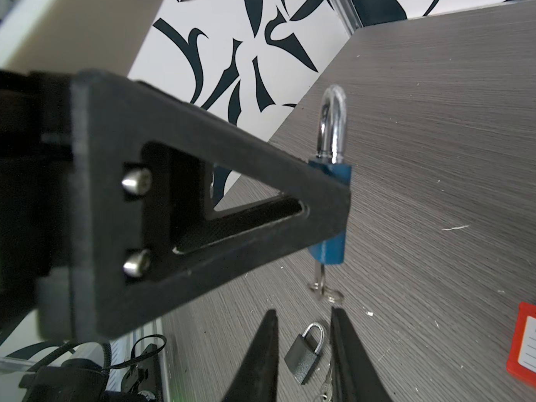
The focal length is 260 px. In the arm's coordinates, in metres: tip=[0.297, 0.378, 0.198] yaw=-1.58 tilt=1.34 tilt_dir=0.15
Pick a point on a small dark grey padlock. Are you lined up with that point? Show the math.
Small dark grey padlock: at (305, 355)
Spot straight below the gripper: (440, 398)
Offset right in the image ≈ -0.115 m
Offset up in the image ≈ 0.041 m
Image right, in the arm's axes = (cos(yaw), sin(yaw)) = (cos(-1.58), sin(-1.58)) = (-0.009, -1.000)
Image up, in the arm's axes = (-sin(yaw), cos(yaw)) = (1.000, -0.009)
Move = offset right · image right + offset up · image up = -0.115 · (-0.009, -1.000) + 0.041 · (1.000, -0.009) = (0.042, 0.115) m
New position = tip + move = (0.297, 0.378) + (0.042, 0.115) = (0.339, 0.493) m
Distance to move = √(0.042² + 0.115²) = 0.122 m
Lined up (within 0.02 m)? 0.122 ≥ 0.02, so no
